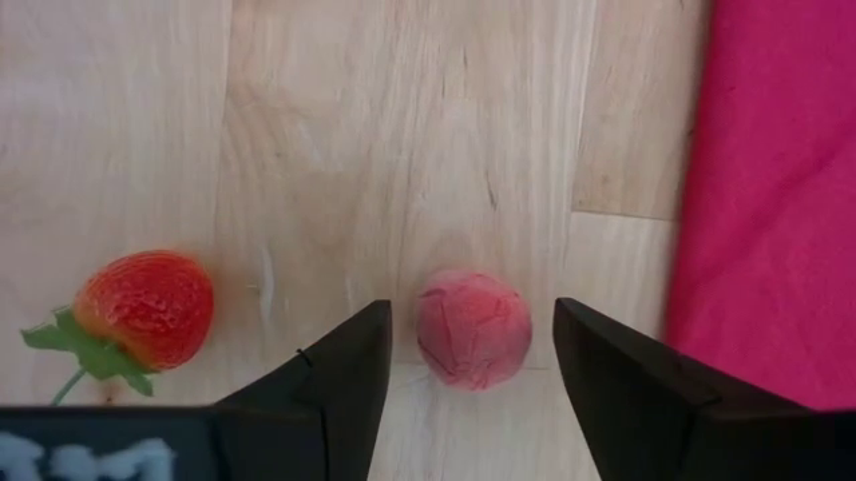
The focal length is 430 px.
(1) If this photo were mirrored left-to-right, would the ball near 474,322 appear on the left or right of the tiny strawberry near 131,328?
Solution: left
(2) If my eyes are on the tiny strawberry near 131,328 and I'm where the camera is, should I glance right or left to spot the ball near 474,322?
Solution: right
